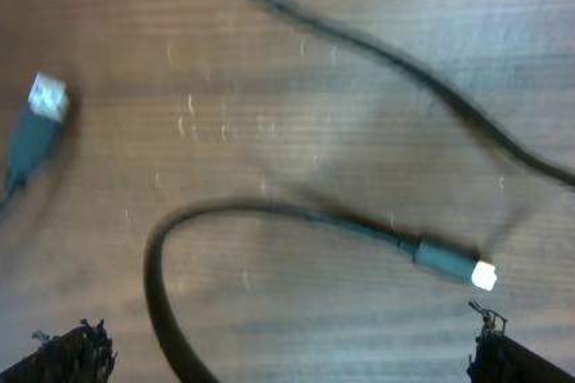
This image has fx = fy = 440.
Input: Would it be wrong to deny that the USB plug at (37, 121) is to the left of the small plug at (449, 264), from the camera's perspective?
Output: yes
Input: Of the gripper's left or right sides in the wrist camera view, which one lacks the USB plug at (37, 121)?
Output: right
